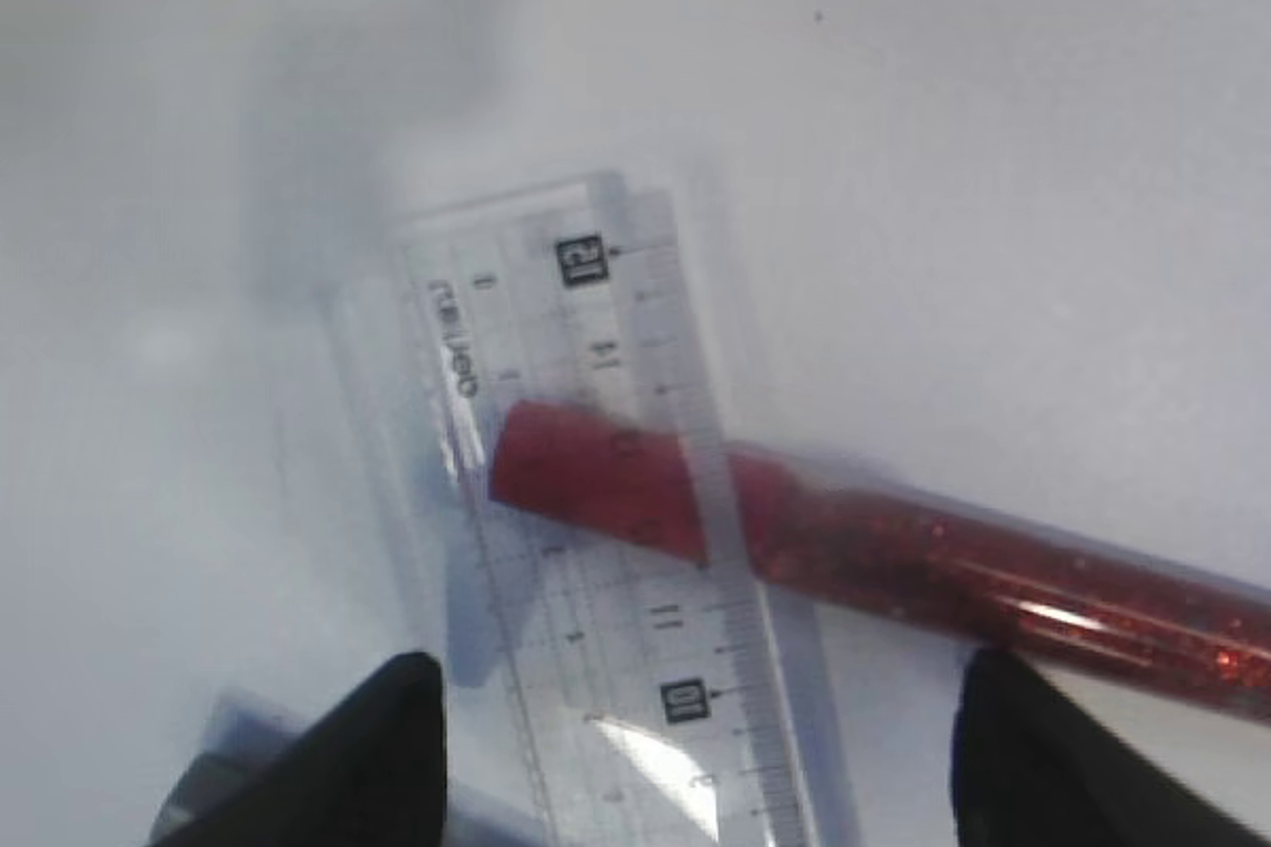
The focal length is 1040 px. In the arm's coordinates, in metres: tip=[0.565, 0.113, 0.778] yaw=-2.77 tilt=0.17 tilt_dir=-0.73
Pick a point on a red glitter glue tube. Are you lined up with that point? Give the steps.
Red glitter glue tube: pixel (1166, 629)
Where the gripper would land: (699, 715)
Error right in the picture ≈ 0.052 m
Error up in the picture ≈ 0.012 m
Picture right, in the arm's axes = (cos(yaw), sin(yaw)) = (cos(-2.77), sin(-2.77)) = (-0.932, -0.363)
Picture up, in the arm's axes = (-sin(yaw), cos(yaw)) = (0.363, -0.932)
Move = error right × picture right + error up × picture up = 0.052 × (-0.932, -0.363) + 0.012 × (0.363, -0.932) = (-0.044, -0.030) m
Goal = tip + move = (0.565, 0.113) + (-0.044, -0.030) = (0.521, 0.083) m
Length of the move = √((-0.044)² + (-0.030)²) = 0.053 m
Lined up (within 0.02 m)? 0.053 ≥ 0.02, so no
